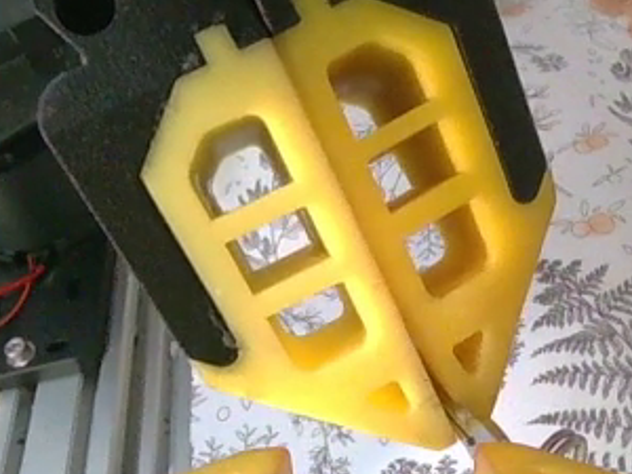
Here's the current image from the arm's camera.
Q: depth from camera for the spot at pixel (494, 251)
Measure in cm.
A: The spot at pixel (494, 251) sits about 10.6 cm away.
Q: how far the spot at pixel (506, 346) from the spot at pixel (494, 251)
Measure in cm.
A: It's about 1.4 cm.
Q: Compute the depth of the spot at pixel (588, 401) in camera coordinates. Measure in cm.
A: Maybe 31.3 cm.
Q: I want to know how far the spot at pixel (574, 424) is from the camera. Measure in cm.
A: Approximately 30.8 cm.
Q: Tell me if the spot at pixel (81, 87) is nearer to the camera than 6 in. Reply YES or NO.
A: YES
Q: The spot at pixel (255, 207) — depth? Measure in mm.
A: It's about 94 mm away.
